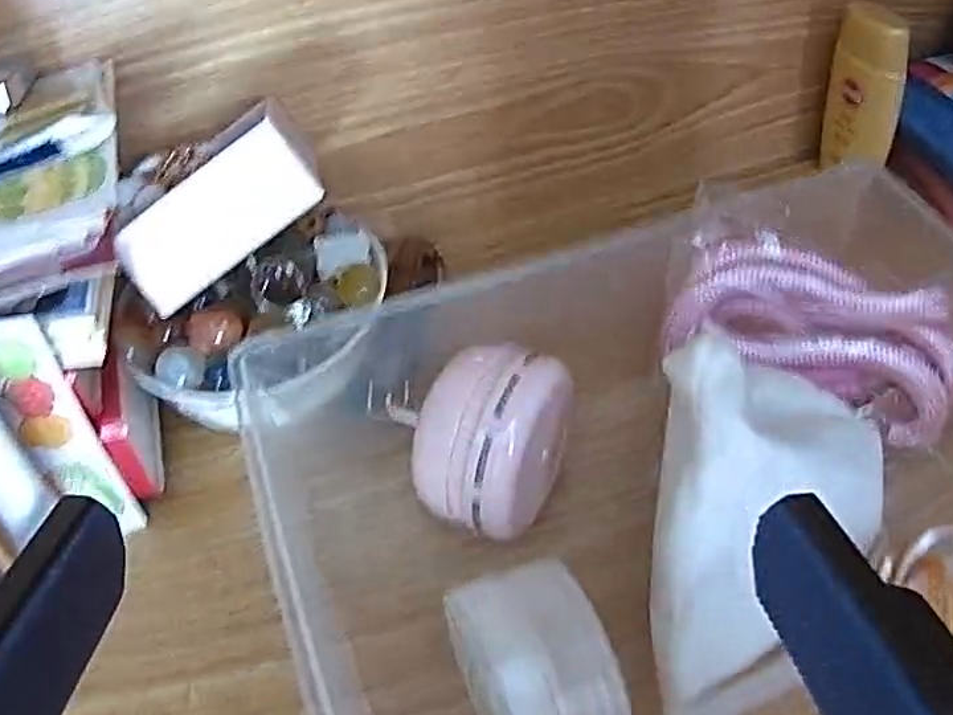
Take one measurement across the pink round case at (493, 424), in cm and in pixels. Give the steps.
Actual span ≈ 5.9 cm
Edge pixels: (467, 528), (513, 345)
Span in pixels = √((513 - 467)² + (528 - 345)²) = 189 px
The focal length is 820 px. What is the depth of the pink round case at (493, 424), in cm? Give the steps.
Distance from the camera = focal length · actual span / span in pixels = 820 · 5.9 / 189 = 25.6 cm
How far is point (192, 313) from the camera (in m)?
0.281
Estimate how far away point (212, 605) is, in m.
0.262
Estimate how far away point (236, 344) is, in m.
0.254
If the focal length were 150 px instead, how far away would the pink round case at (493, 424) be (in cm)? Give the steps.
Distance from the camera = focal length · actual span / span in pixels = 150 · 5.9 / 189 = 4.7 cm
